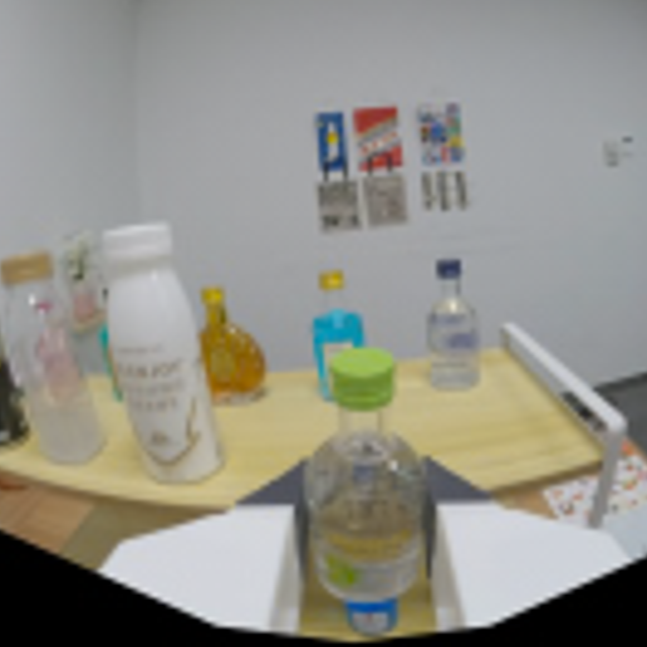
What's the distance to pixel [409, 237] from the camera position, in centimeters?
roughly 195 cm

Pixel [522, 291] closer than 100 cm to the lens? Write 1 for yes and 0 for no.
0

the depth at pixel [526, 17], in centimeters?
roughly 158 cm

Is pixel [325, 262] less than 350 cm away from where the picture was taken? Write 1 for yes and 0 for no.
1

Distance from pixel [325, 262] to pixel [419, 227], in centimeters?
roughly 47 cm

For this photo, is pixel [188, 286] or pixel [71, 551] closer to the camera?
pixel [71, 551]

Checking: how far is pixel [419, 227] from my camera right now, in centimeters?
roughly 193 cm

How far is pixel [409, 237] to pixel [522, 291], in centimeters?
roughly 64 cm

